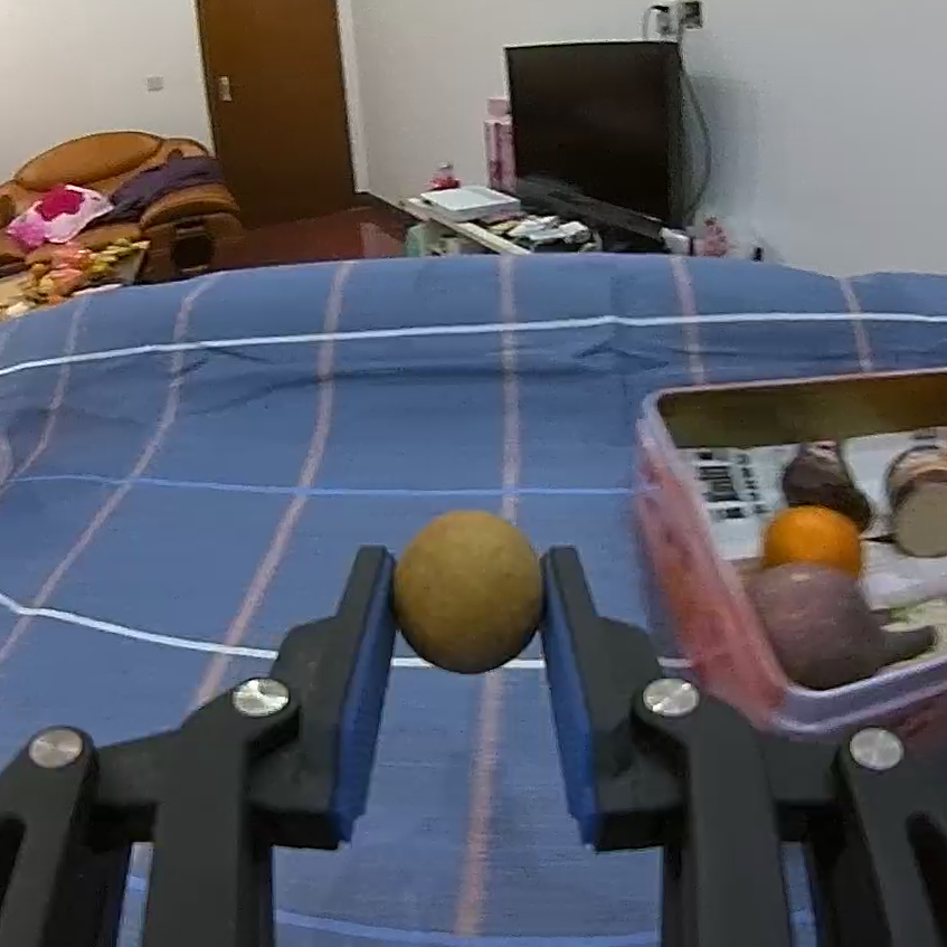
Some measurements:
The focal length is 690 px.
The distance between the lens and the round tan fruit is 10.2 cm.
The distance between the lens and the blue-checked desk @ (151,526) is 27.3 cm.
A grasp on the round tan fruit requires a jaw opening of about 2.4 cm.
